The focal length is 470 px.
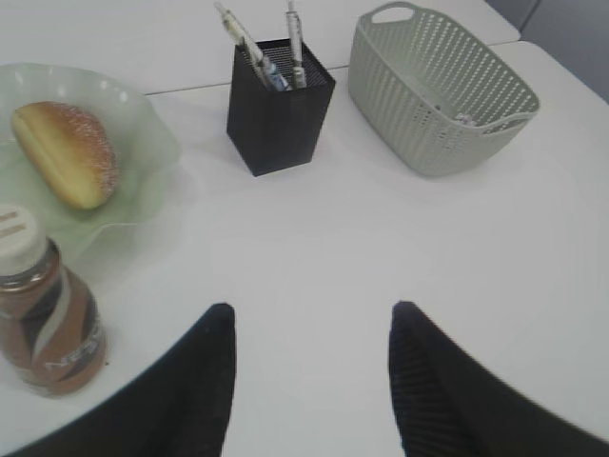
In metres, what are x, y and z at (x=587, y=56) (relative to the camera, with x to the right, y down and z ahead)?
(0.553, -0.304, 0.925)

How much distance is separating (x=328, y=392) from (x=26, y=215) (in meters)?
0.251

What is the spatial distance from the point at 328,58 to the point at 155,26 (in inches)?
9.03

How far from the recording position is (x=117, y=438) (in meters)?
0.065

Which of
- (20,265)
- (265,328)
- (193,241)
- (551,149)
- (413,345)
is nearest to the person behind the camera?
(413,345)

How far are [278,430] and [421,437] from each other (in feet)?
0.907

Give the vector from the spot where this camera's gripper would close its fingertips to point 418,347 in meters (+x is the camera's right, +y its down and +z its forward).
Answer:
(0.020, -0.005, -0.026)

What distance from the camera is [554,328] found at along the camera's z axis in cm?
45.4

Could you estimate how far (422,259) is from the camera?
1.539ft

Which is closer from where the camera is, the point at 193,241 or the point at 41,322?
the point at 41,322

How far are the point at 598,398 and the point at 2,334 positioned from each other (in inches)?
18.30

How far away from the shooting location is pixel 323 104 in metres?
0.445

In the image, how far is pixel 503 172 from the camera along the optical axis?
582 millimetres

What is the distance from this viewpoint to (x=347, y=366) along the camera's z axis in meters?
0.384

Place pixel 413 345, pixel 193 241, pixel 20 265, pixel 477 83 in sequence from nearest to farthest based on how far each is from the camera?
pixel 413 345 → pixel 20 265 → pixel 193 241 → pixel 477 83

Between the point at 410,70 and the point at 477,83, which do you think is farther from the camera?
the point at 410,70

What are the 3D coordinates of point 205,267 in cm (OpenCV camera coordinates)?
(-8.8, 4.8, 41.0)

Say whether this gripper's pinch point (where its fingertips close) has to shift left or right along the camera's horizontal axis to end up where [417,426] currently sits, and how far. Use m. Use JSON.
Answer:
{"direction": "right", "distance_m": 0.021}

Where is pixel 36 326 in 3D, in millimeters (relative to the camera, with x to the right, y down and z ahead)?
(-143, 61, 251)

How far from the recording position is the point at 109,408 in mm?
73

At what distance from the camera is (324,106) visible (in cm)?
44.9

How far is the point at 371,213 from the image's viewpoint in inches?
19.36

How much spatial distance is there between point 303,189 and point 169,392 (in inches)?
16.39

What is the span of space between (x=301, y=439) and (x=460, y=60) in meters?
0.487

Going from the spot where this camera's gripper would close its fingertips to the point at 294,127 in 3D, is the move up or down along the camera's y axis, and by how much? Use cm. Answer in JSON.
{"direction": "up", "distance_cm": 11.3}

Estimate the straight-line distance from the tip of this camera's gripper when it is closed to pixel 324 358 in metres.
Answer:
0.278

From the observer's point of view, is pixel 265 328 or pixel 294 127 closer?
pixel 265 328
